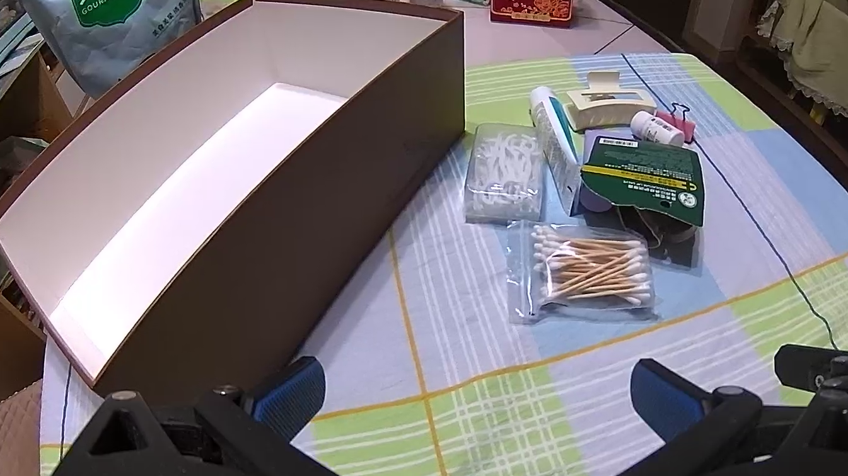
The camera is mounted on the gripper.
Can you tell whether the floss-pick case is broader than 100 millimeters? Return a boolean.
false
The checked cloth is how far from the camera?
260 millimeters
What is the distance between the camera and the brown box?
201 millimeters
